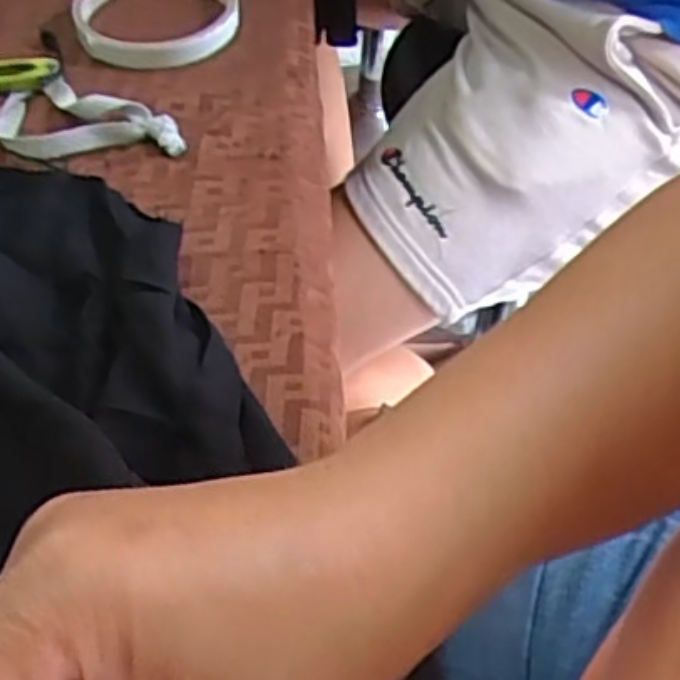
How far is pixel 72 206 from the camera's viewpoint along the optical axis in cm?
39.0

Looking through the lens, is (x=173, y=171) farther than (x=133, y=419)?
Yes

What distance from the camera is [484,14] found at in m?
0.738

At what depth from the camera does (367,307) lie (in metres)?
0.640

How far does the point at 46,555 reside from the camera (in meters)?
0.166

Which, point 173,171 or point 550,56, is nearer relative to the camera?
point 173,171

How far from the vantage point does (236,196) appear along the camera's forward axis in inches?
15.86

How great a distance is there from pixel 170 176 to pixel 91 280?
7.6 centimetres

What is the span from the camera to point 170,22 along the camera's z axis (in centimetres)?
51.7

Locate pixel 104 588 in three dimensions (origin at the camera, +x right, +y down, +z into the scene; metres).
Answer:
(-0.040, 0.043, 0.163)

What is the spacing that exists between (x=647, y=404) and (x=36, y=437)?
0.188 m

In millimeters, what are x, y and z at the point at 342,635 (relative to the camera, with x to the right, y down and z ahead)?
(0, 55, 178)

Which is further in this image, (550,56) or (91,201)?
(550,56)

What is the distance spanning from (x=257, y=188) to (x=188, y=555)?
25.7 centimetres

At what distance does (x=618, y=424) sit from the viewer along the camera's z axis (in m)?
0.230

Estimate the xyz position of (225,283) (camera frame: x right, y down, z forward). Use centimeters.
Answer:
(-4.6, -2.2, 37.1)

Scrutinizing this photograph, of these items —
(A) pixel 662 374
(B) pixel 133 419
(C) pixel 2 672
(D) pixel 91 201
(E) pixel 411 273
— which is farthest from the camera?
(E) pixel 411 273

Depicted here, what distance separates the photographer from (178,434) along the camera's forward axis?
30.6 centimetres

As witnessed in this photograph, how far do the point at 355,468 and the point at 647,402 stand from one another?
8.2 cm

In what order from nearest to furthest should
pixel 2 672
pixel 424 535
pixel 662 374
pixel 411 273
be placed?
pixel 2 672 → pixel 424 535 → pixel 662 374 → pixel 411 273

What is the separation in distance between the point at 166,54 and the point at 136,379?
0.218 meters

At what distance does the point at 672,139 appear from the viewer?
64.1 cm

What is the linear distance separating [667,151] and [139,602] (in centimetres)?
57.4
